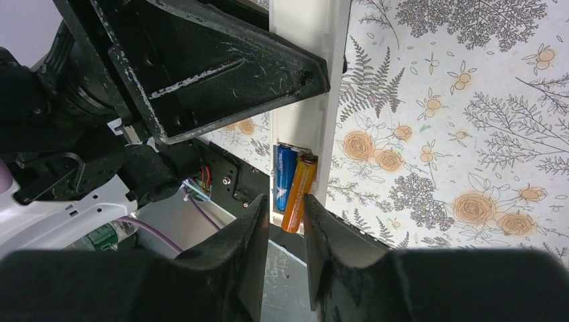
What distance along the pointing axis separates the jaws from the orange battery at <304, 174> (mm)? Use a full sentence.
Counting only the direction the gripper points, the orange battery at <304, 174> is ahead of the jaw tips by 9 millimeters.
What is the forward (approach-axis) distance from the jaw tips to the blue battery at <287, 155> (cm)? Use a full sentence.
The along-axis distance from the fingertips to the blue battery at <287, 155> works out to 1.6 centimeters.
